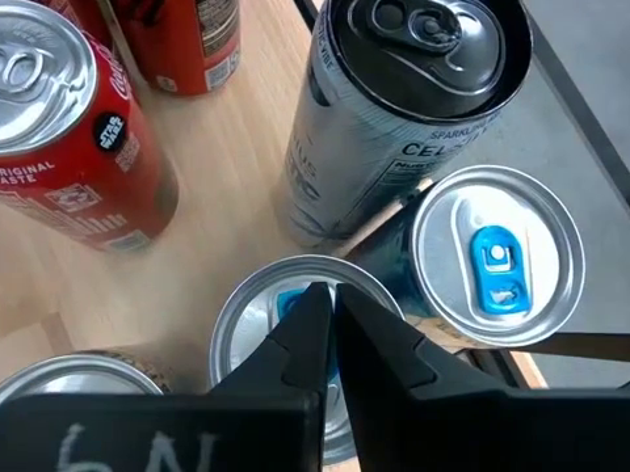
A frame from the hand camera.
What distance separates the point at 429,355 from the camera?
approx. 6.9 cm
Length of the straight line joining the point at 356,293 and the point at 268,252?
approx. 15.1 cm
Does the camera see the point at 268,252 from a shorter distance than the point at 356,293? Yes or no?
no
please estimate depth for the point at 617,64
approx. 144.2 cm
how about the point at 332,396, is it farther than 14 cm from the camera
Yes or no?
no
I want the one farther from the camera, the point at 4,287 or the point at 624,152.
the point at 624,152
